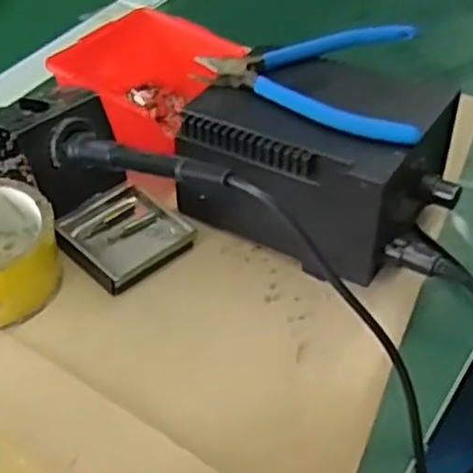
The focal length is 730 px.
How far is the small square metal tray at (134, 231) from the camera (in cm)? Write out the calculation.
Opposite edges: (84, 270), (173, 212)
True span ≈ 7.0 cm
Span in the image = √((173 − 84)² + (270 − 212)²) = 106 px
Depth = focal length × true span ÷ span in the image = 730 × 7.0 ÷ 106 = 48.2 cm
